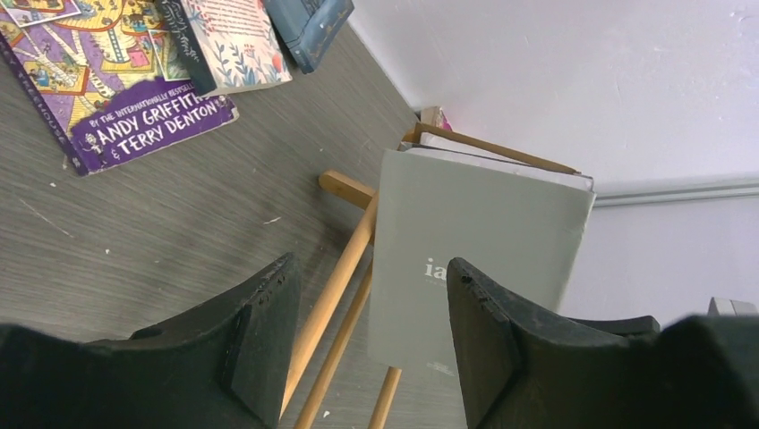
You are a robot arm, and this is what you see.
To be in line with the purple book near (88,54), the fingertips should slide 7.6 in left.
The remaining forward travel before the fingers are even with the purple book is 6.6 in.
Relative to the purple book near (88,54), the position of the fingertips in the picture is lower.
